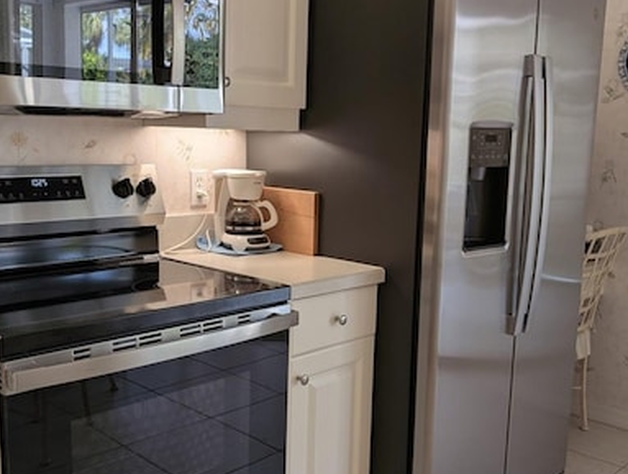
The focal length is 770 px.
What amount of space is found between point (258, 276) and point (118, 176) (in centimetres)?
51

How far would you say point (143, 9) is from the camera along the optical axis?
1.83m

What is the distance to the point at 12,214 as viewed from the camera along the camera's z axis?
6.37ft

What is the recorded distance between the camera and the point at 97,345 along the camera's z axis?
4.91 feet

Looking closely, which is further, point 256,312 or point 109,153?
point 109,153

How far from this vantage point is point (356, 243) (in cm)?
227

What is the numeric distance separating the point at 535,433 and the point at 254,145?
1344 millimetres

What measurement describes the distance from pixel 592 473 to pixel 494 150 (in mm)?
1500

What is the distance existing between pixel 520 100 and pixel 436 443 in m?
1.01

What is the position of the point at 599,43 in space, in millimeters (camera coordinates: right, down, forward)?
(921, -622, 2538)

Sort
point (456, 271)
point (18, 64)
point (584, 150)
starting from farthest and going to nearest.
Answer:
point (584, 150) → point (456, 271) → point (18, 64)

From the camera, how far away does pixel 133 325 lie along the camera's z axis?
5.09 ft

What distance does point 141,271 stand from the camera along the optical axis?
2.04 meters

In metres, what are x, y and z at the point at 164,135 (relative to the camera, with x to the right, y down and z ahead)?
(-0.46, -0.31, 2.37)

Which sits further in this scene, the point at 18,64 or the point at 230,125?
the point at 230,125

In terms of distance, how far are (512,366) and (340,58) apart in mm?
1070

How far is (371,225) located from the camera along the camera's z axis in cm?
222

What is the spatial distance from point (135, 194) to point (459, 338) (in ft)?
3.33

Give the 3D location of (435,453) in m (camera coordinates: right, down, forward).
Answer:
(0.35, 0.62, 2.16)

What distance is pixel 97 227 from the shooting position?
6.92 feet

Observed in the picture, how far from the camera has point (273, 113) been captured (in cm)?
226

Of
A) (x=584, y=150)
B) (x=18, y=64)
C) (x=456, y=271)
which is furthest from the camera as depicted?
(x=584, y=150)

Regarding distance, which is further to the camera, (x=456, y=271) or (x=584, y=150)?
(x=584, y=150)
